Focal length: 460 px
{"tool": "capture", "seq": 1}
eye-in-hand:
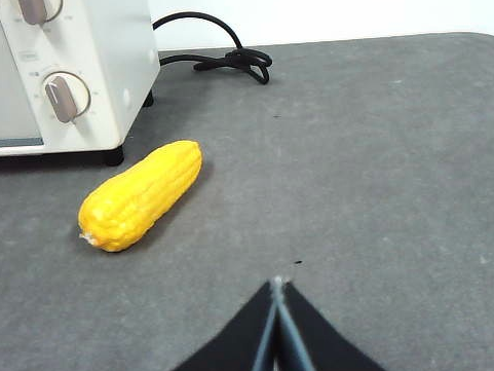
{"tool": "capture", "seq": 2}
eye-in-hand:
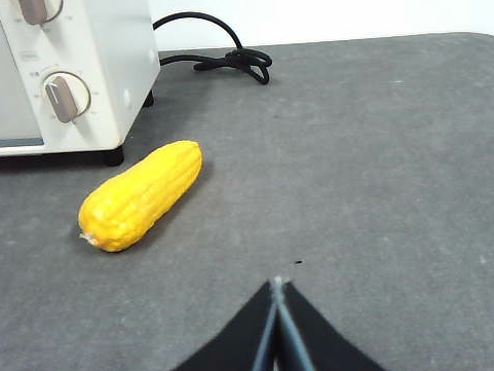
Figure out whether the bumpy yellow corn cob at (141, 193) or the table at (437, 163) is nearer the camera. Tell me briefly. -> The bumpy yellow corn cob, I think.
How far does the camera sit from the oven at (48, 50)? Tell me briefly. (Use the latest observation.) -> Roughly 350 mm from the viewpoint.
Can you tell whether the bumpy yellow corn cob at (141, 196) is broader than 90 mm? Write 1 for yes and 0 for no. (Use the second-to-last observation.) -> 0
